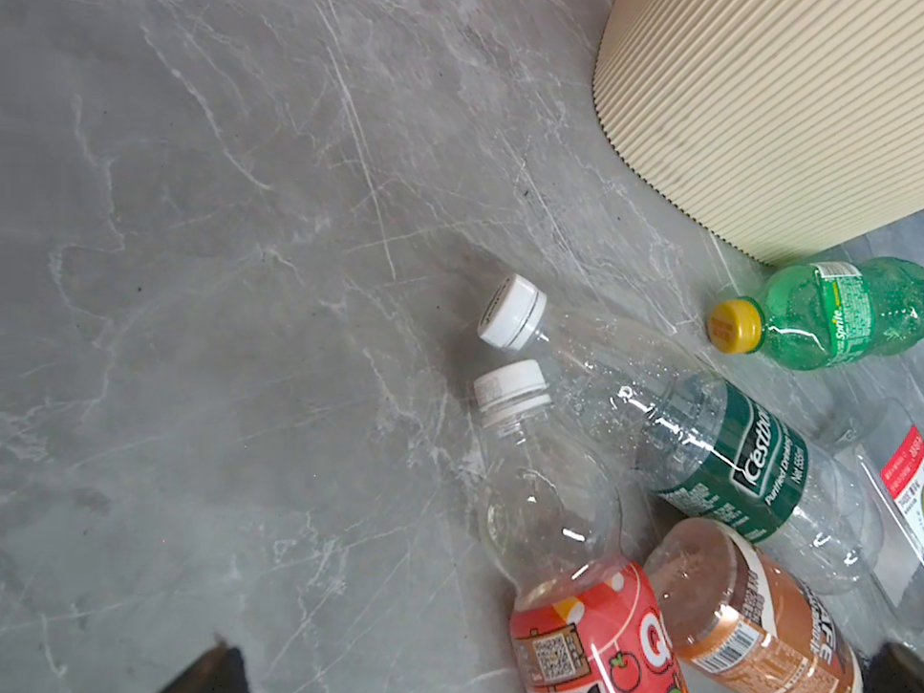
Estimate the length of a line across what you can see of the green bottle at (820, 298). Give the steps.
True span ≈ 5.8 cm
Endpoints: (814, 263), (833, 364)
Span in pixels = sqrt((833 - 814)^2 + (364 - 263)^2) = 103 px
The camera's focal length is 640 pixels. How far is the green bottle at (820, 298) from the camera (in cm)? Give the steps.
Distance from the camera = focal length * true span / span in pixels = 640 * 5.8 / 103 = 36.0 cm
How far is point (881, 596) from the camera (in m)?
0.405
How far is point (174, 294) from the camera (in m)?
0.256
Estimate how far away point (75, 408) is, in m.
0.229
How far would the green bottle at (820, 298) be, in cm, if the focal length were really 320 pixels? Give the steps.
Distance from the camera = focal length * true span / span in pixels = 320 * 5.8 / 103 = 18.0 cm
